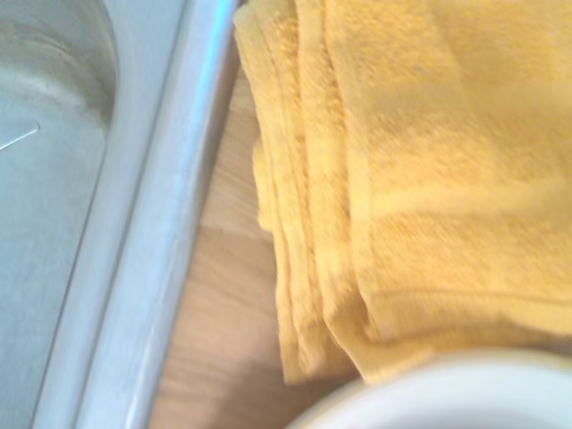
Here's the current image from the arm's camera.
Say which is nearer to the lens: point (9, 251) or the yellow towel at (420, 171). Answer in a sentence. Of point (9, 251) and the yellow towel at (420, 171), the shallower in depth is the yellow towel at (420, 171).
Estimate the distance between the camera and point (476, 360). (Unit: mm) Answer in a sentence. Looking through the camera, point (476, 360) is about 216 mm away.
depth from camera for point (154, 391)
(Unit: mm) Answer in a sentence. Looking through the camera, point (154, 391) is about 223 mm away.
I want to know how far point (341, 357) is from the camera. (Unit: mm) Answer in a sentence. By my estimate, point (341, 357) is 223 mm from the camera.
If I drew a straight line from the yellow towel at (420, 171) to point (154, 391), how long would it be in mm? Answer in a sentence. Measured point to point, the yellow towel at (420, 171) and point (154, 391) are 139 mm apart.
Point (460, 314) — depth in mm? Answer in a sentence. Looking through the camera, point (460, 314) is about 222 mm away.
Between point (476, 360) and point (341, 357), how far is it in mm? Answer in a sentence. Point (341, 357) and point (476, 360) sit about 54 mm from each other.
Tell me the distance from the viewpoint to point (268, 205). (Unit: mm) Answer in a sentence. From where the picture was taken, point (268, 205) is about 209 mm away.
